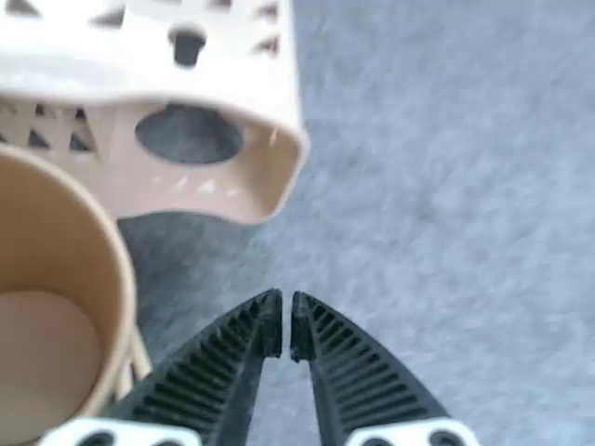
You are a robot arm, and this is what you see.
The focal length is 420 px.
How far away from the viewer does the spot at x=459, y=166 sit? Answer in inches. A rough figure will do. 10in
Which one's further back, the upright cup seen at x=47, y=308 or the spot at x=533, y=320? the spot at x=533, y=320
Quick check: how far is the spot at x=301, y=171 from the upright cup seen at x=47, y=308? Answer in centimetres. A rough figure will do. 13cm
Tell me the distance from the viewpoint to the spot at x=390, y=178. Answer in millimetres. 232mm
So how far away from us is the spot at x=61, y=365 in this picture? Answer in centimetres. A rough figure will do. 16cm
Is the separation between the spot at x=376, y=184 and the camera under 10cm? nope
